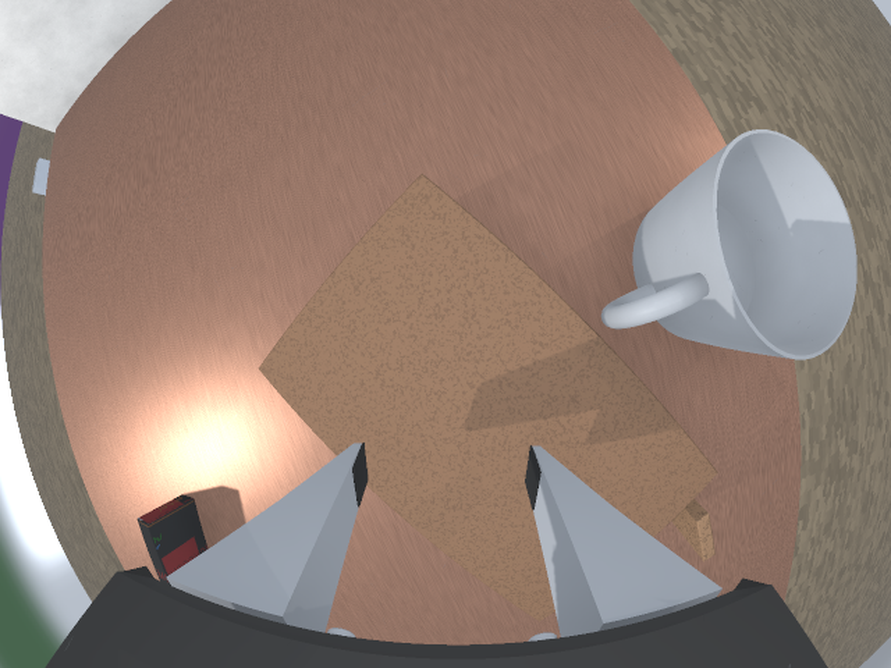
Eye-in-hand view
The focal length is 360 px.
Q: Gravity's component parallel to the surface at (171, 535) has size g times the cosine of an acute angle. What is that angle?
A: Roughly 0°.
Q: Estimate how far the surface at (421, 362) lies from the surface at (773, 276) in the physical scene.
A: Roughly 21 cm.
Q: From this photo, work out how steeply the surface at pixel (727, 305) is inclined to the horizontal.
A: Roughly 90°.
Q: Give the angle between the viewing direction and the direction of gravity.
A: Roughly 8°.
